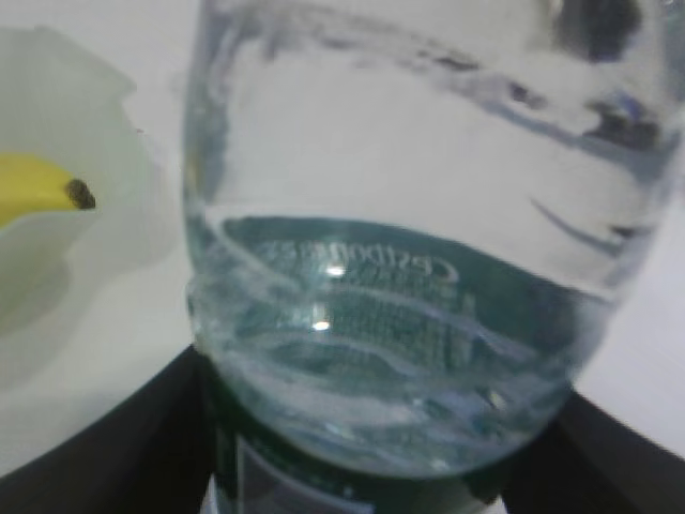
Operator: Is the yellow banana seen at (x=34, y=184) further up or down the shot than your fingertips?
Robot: up
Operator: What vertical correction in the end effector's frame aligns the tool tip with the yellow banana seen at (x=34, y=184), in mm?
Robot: up 33 millimeters
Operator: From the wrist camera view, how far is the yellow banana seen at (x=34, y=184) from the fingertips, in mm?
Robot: 107 millimeters
